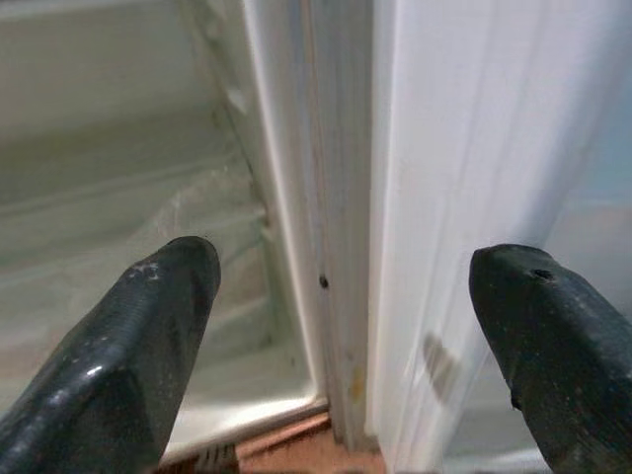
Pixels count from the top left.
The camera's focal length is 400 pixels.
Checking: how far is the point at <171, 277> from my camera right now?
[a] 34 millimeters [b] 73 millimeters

b

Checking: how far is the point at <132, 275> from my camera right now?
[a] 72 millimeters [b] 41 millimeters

a

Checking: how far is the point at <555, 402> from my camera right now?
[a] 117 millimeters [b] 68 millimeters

b

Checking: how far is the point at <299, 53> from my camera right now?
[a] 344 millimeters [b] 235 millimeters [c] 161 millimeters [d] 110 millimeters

c

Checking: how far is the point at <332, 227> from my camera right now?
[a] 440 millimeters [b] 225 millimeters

b

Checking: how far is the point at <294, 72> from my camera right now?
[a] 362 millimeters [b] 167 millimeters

b

